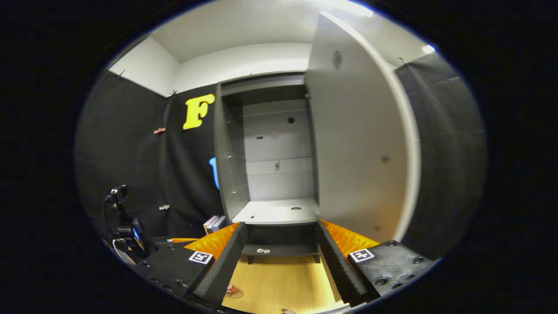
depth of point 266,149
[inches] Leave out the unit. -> 27.1
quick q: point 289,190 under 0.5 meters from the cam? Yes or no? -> no
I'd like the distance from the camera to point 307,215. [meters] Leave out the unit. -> 0.459
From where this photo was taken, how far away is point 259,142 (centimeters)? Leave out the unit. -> 69.3
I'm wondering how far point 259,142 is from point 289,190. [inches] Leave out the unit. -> 12.4
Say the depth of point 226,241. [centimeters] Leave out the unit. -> 9.8
